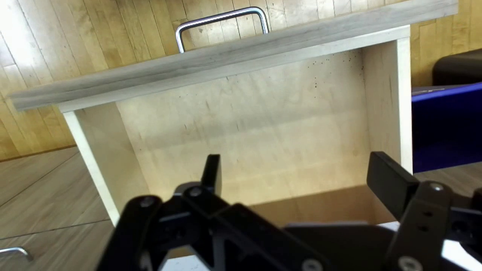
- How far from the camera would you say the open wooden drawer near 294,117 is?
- The camera is 38.7 centimetres from the open wooden drawer near 294,117.
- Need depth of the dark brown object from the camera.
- 91.0 centimetres.
